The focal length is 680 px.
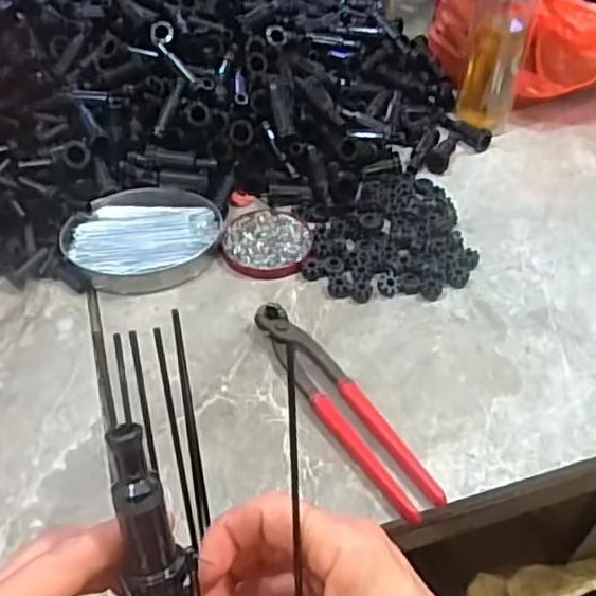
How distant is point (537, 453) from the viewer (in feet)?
1.57

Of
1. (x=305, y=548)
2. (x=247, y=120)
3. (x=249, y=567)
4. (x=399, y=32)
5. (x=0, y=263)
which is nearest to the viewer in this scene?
(x=305, y=548)

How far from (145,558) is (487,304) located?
0.40 meters

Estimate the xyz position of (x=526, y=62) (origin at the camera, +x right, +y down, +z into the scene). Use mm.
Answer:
(257, -264, 753)

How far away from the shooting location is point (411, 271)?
58.7 cm

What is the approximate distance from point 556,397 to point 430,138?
0.33 meters

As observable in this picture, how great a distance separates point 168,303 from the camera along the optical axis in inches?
22.43

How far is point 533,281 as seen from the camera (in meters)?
0.60

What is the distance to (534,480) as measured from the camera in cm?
47.5

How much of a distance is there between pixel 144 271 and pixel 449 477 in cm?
29.4

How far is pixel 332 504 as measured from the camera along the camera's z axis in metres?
0.45

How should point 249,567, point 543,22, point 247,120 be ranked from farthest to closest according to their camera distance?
point 543,22 > point 247,120 > point 249,567

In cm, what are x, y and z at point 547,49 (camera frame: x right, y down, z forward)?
(27.6, -27.5, 73.8)

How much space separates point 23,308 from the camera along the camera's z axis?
1.843 ft

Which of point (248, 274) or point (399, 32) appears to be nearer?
point (248, 274)

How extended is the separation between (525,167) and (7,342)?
1.744 feet

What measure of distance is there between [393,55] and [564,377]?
430 millimetres

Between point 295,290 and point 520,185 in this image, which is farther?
point 520,185

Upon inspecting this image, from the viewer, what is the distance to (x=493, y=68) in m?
0.72

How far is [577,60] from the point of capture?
0.72 meters

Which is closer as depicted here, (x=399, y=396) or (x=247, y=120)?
(x=399, y=396)

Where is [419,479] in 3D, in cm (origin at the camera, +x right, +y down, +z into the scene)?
(8.1, 12.0, 45.5)

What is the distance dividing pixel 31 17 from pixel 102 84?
0.11 meters
